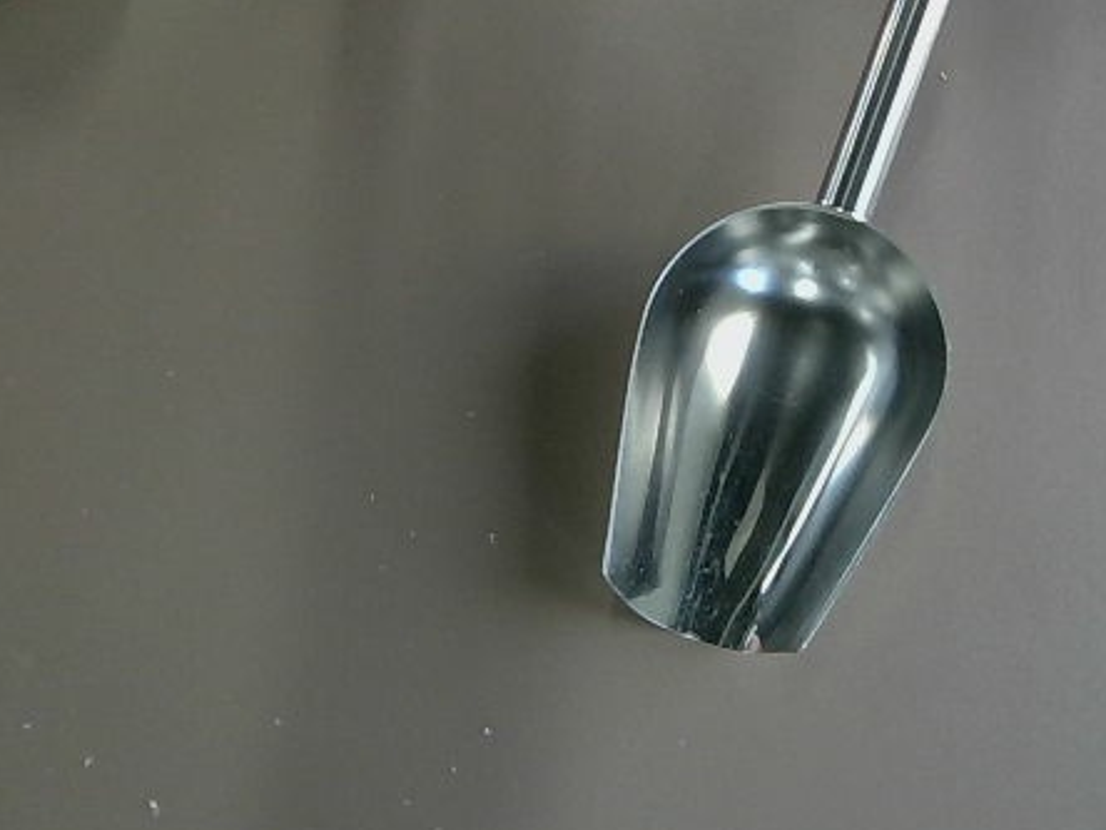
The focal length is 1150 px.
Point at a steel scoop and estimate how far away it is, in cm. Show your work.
Location: (785, 375)
Opposite edges: (681, 254), (936, 309)
Apparent size = sqrt((936 - 681)^2 + (309 - 254)^2) = 261 px
True size ≈ 8.1 cm
Distance from the camera = focal length * true size / apparent size = 1150 * 8.1 / 261 = 35.7 cm
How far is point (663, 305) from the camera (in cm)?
36.1
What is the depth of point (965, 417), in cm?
39.4
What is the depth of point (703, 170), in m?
0.41
